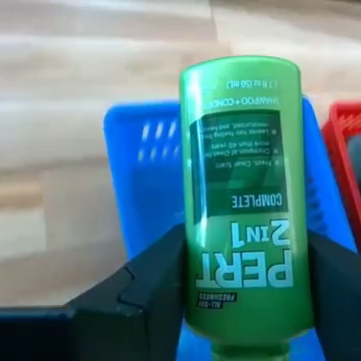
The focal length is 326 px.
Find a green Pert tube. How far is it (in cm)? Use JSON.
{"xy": [238, 191], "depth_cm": 8.2}
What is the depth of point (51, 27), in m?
0.207
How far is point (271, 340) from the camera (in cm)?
7.7
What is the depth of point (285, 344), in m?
0.080
